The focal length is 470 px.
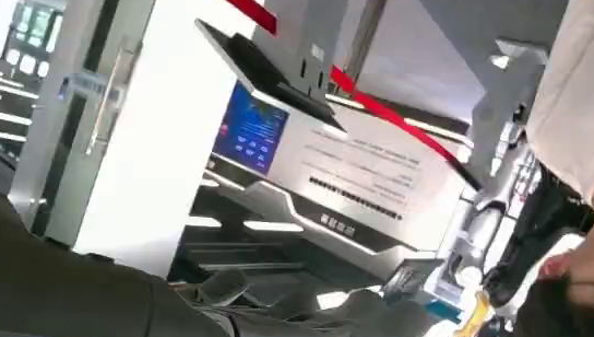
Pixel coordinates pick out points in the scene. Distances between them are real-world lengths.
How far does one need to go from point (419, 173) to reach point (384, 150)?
0.67m

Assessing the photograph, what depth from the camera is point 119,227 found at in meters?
3.44

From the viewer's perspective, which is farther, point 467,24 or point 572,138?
point 467,24

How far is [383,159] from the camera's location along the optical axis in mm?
7548

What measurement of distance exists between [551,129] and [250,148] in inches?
303.43

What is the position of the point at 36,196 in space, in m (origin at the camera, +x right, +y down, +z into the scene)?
(-1.949, 0.210, 3.524)

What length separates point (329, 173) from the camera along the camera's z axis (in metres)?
7.97

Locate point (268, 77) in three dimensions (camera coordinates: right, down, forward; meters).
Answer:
(-0.075, -0.236, 1.239)

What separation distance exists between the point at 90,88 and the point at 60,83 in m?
0.38

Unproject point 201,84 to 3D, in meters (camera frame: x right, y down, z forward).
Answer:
(-0.734, -0.640, 3.661)

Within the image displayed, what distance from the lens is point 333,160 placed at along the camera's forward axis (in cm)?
795.5

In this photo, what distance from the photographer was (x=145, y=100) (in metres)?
3.29

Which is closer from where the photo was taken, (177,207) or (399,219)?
(177,207)

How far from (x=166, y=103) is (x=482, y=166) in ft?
7.58

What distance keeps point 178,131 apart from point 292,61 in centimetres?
247.8

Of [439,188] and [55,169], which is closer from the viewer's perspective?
[55,169]

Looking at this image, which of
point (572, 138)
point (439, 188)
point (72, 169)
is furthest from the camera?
point (439, 188)

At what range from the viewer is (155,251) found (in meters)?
3.81

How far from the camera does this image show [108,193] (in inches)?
128.78

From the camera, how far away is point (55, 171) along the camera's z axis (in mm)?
3449

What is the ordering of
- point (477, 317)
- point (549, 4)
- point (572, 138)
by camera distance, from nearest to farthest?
point (572, 138)
point (477, 317)
point (549, 4)

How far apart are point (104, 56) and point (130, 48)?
0.920 feet

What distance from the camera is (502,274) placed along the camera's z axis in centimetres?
175.3
